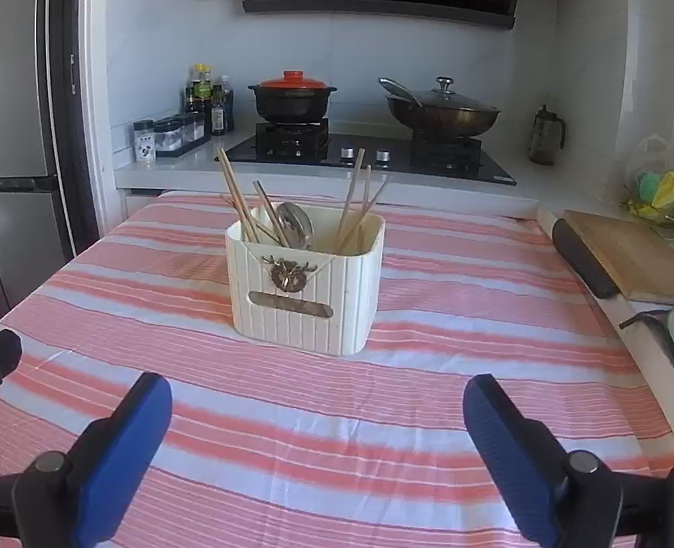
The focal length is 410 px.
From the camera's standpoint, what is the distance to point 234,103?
1.356 m

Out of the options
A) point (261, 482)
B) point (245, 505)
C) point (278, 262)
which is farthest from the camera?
point (278, 262)

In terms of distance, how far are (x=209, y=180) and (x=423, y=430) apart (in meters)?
0.746

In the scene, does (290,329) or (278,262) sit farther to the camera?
(290,329)

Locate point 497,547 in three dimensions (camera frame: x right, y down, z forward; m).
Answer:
(0.126, 0.211, 0.247)

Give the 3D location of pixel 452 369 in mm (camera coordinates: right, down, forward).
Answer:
(129, 106, 436)

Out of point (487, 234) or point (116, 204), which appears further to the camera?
point (116, 204)

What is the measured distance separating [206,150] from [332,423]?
933 millimetres

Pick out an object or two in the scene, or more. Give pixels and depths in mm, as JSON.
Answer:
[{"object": "metal spoon", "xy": [294, 223], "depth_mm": 507}, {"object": "wok", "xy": [443, 113], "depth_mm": 936}, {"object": "black pot", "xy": [293, 99], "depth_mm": 1028}, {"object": "cream ribbed utensil holder", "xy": [306, 293], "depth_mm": 423}, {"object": "wooden board", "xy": [637, 260], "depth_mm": 534}, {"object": "pink-and-white striped tablecloth", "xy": [323, 467], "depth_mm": 323}]

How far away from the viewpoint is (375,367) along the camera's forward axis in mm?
439

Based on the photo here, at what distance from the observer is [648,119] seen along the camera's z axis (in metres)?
0.760

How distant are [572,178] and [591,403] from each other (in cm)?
90.5

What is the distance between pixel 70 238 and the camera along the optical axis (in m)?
0.948

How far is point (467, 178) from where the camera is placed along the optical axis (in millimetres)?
936

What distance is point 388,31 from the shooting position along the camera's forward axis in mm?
1187

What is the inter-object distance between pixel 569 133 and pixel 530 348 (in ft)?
3.057

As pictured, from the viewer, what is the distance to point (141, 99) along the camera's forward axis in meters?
0.972

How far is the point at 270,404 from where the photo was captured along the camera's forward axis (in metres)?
0.382
